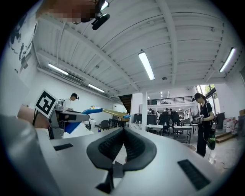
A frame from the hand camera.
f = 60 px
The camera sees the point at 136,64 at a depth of 2.0 metres.
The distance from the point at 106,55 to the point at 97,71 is 1.1 metres.
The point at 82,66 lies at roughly 2.3 metres from the camera.
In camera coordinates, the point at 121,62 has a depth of 2.0 metres.
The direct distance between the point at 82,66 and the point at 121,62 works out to 1.9 metres.
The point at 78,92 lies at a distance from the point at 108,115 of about 3.7 metres.
